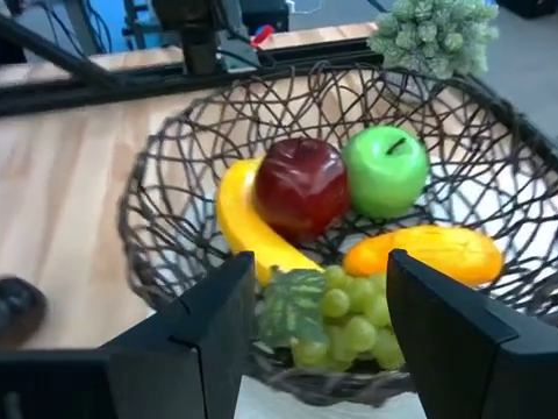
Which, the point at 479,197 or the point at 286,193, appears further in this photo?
the point at 479,197

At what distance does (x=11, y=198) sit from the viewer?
1.414ft

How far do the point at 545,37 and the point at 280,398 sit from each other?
317.6cm

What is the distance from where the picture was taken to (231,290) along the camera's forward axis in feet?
0.262

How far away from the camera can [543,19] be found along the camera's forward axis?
2720 millimetres

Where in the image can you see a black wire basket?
(156, 221)

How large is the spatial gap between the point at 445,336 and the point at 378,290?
6.27 inches

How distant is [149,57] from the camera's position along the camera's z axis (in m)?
0.676

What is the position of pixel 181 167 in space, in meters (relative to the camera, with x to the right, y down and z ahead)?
(-0.114, -0.050, 0.450)

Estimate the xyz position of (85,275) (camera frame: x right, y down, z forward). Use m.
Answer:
(-0.175, 0.060, 0.349)

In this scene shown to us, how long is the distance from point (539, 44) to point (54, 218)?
302.9cm

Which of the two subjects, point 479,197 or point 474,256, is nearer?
point 474,256

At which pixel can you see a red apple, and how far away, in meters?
(300, 184), 0.276 meters

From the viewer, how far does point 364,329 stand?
8.15 inches

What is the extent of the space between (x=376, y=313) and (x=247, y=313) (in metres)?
0.139

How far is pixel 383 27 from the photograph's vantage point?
18.29 inches

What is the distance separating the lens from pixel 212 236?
35.7cm

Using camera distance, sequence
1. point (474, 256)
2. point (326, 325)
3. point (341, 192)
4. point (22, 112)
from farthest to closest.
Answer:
point (22, 112) → point (341, 192) → point (474, 256) → point (326, 325)

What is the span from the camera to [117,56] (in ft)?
2.271
